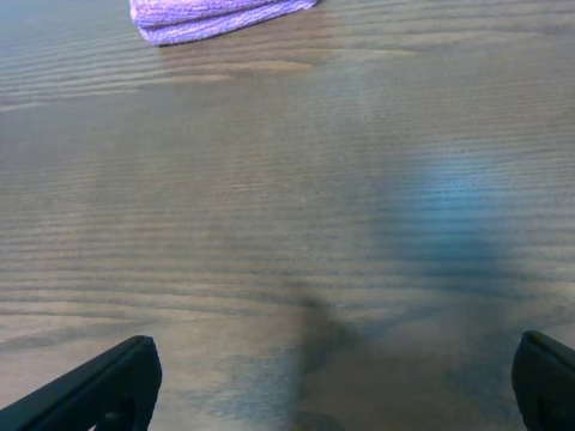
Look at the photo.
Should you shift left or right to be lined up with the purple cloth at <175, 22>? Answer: Left
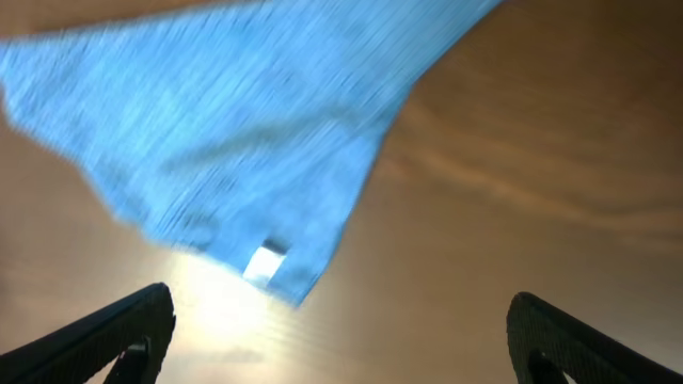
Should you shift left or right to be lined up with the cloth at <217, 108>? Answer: Left
